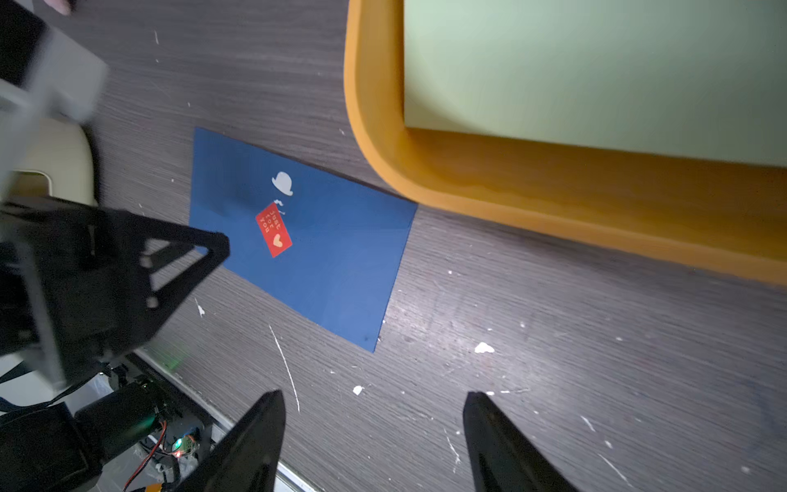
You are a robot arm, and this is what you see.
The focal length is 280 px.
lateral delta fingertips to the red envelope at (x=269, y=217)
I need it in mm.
From here, 99 millimetres left.

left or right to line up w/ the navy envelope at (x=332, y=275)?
Going by the photo, left.

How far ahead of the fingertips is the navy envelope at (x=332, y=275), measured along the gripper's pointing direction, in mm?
123 millimetres or so.

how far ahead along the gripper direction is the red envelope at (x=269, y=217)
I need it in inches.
Close to 6.2 inches.

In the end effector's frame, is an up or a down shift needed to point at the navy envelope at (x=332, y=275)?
Shift down.

